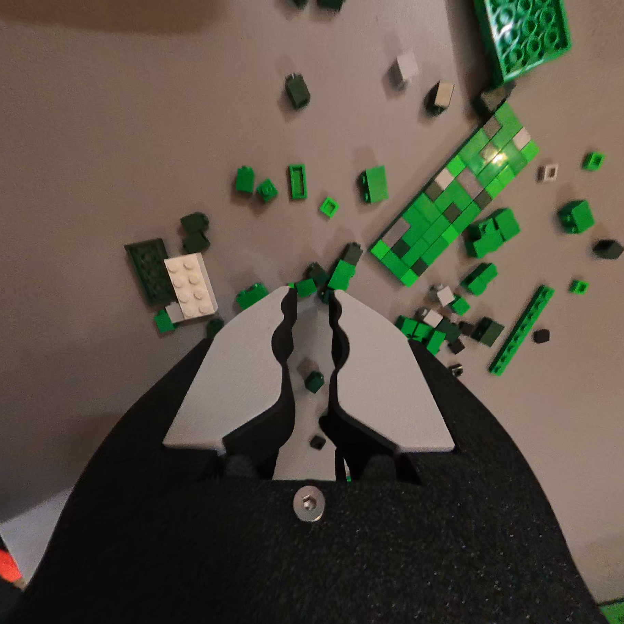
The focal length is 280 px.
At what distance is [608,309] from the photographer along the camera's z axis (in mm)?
183

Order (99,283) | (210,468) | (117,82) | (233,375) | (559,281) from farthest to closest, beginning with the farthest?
(559,281)
(99,283)
(117,82)
(233,375)
(210,468)

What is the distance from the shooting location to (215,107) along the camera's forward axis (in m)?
0.130

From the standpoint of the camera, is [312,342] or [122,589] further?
[312,342]

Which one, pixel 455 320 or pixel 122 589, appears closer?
pixel 122 589

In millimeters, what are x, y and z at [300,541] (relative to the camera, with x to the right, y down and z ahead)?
(-2, 37, 45)

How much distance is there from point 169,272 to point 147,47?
9.7 centimetres

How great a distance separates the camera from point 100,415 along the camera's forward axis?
16.8 cm

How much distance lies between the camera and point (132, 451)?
0.061 metres

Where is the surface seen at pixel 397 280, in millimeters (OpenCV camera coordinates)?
(51, -19, 163)

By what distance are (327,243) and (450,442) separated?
11.5cm

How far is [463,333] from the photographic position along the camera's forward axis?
0.576 feet

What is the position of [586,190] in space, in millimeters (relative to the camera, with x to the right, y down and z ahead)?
(159, -70, 159)

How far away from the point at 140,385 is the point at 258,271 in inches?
3.91

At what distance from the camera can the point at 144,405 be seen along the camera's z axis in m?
0.071

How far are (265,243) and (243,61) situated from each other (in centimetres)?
8.1

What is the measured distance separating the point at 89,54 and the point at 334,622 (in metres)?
0.200

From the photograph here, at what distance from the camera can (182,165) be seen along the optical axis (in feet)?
0.444

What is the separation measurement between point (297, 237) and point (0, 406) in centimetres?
19.7

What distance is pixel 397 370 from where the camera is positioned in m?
0.082

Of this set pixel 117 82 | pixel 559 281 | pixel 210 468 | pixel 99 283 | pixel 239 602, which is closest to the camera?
pixel 239 602

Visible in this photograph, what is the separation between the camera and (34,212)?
0.134 m

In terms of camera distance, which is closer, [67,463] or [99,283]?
[99,283]
